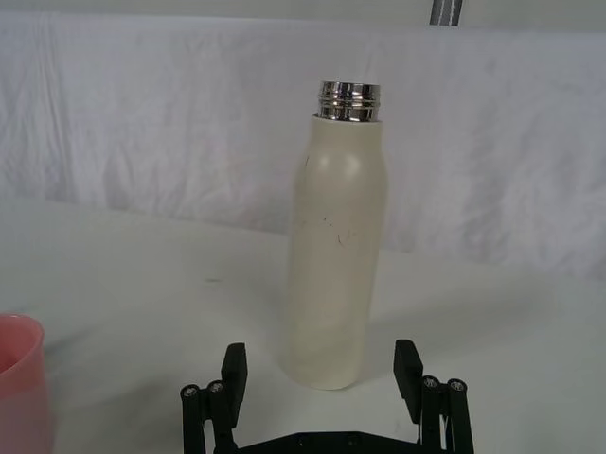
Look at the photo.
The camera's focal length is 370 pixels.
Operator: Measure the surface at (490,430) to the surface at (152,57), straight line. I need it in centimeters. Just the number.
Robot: 65.2
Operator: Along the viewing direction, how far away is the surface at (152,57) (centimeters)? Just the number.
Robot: 58.9
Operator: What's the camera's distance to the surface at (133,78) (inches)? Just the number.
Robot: 23.9
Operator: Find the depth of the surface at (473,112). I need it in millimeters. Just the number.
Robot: 522
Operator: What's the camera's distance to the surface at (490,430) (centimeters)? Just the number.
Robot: 26.9
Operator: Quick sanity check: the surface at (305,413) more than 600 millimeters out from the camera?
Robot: nope
